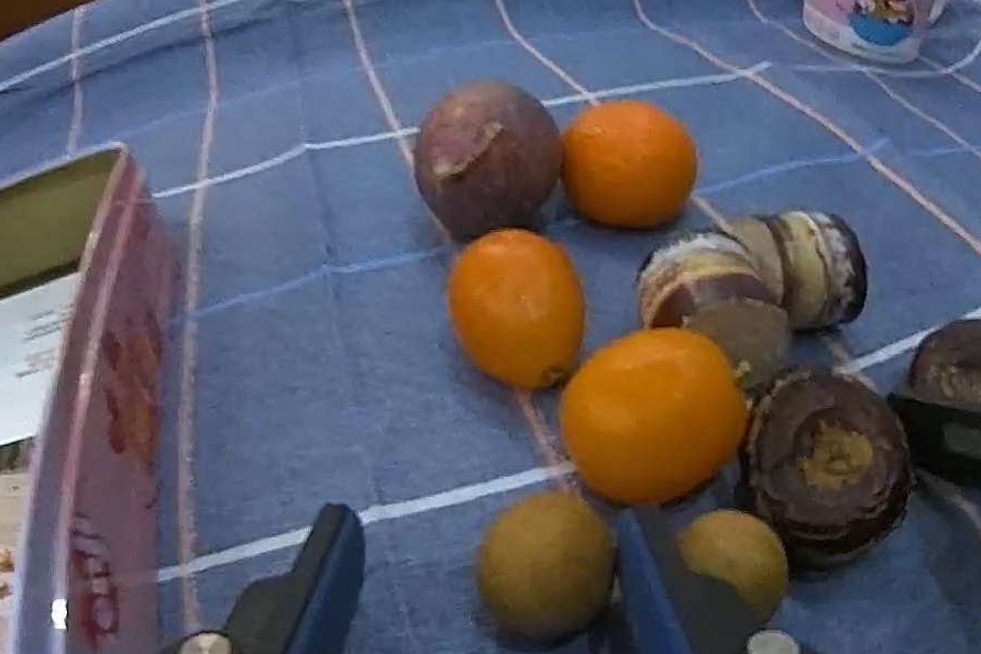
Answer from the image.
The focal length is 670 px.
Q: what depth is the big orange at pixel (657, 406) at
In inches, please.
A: 4.9in
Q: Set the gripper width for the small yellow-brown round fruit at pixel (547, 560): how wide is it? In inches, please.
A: 1.0in
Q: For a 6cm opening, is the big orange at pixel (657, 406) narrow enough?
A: Yes
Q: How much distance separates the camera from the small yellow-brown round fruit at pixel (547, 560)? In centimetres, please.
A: 10.9cm
